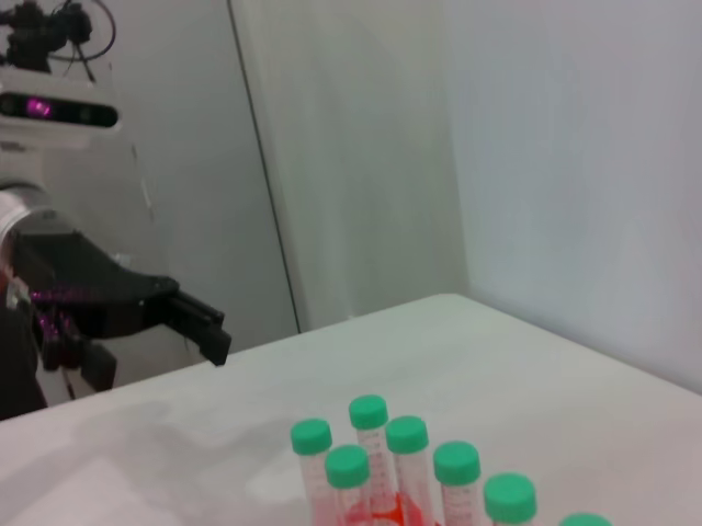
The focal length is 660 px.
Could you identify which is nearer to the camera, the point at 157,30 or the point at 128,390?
the point at 128,390

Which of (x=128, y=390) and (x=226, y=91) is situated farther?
(x=226, y=91)

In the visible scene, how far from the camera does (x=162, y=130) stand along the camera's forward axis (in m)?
1.674

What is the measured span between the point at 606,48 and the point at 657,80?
0.063 metres

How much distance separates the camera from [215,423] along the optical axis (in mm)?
651

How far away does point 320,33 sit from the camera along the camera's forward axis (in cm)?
129.3

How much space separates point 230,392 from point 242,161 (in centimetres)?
114.0

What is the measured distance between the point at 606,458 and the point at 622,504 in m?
0.055

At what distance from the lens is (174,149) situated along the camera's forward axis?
5.557 feet

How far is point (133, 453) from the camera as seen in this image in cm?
61.9

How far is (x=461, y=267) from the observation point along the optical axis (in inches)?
42.00

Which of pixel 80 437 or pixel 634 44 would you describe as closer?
pixel 634 44

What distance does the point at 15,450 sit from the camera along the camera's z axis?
656 mm

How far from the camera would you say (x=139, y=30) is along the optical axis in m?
1.606

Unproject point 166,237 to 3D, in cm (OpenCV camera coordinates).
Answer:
(-50.0, -7.2, 173.6)

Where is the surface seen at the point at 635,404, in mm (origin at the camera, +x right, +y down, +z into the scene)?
(238, 120, 576)

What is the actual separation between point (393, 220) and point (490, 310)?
43.3cm

